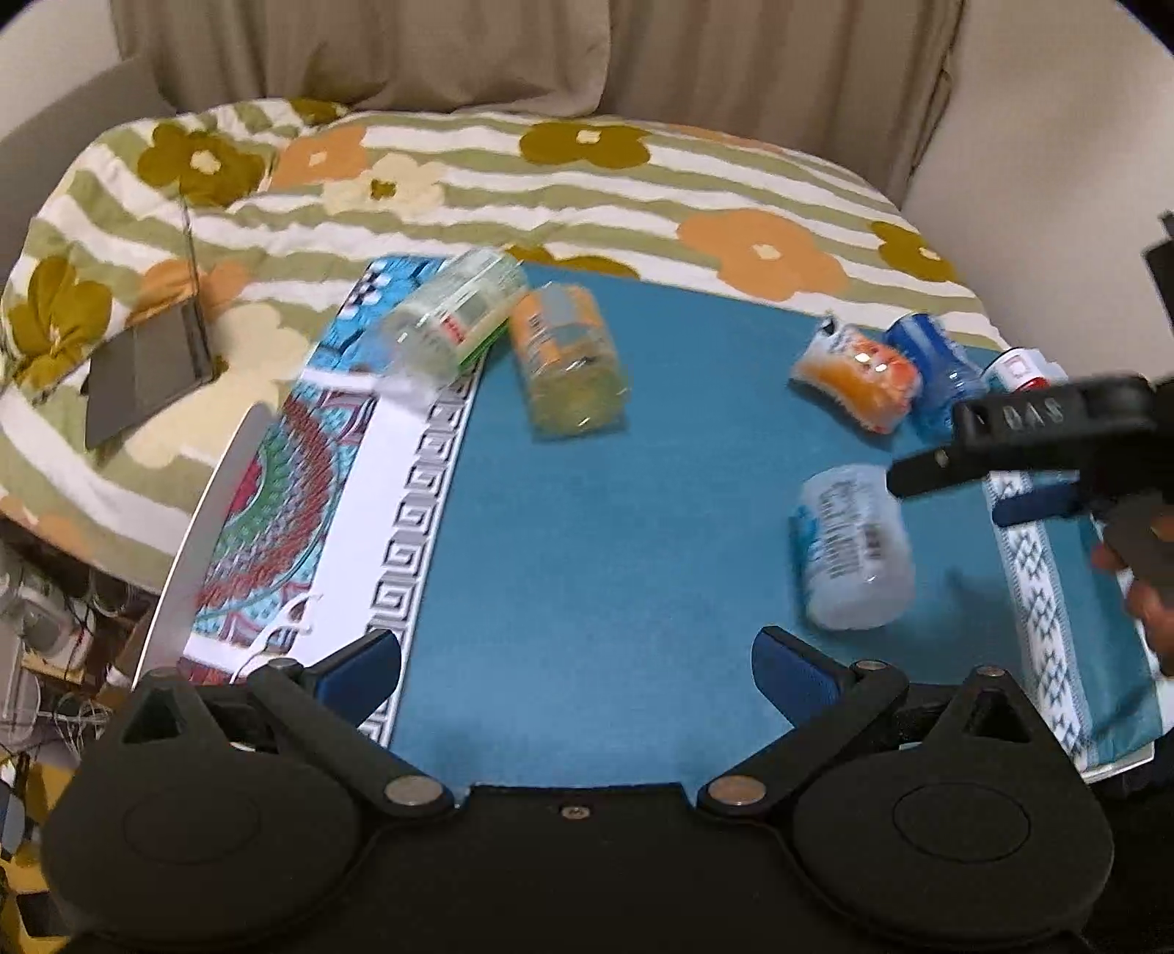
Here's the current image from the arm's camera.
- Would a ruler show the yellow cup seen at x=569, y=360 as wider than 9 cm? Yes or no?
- No.
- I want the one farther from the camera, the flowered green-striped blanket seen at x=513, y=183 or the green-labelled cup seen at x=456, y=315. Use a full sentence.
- Between the flowered green-striped blanket and the green-labelled cup seen at x=456, y=315, the greater distance from the camera belongs to the flowered green-striped blanket.
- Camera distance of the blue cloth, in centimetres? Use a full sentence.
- From where the picture was taken, the blue cloth is about 30.2 cm away.
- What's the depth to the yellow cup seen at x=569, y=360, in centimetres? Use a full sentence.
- The camera sees the yellow cup seen at x=569, y=360 at a depth of 28.9 cm.
